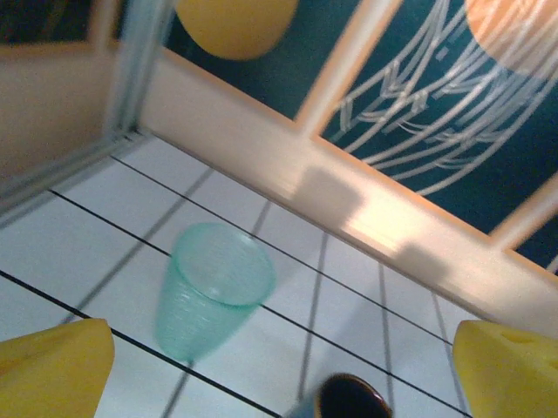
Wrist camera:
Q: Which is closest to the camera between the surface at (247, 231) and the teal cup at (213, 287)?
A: The teal cup at (213, 287)
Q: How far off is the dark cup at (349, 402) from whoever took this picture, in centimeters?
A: Approx. 24.8 cm
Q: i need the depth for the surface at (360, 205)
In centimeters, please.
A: Approx. 55.0 cm
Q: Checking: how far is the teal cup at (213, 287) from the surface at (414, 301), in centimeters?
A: Approx. 34.8 cm
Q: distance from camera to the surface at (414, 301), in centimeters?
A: Approx. 50.5 cm
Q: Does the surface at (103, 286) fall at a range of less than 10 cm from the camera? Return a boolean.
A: False
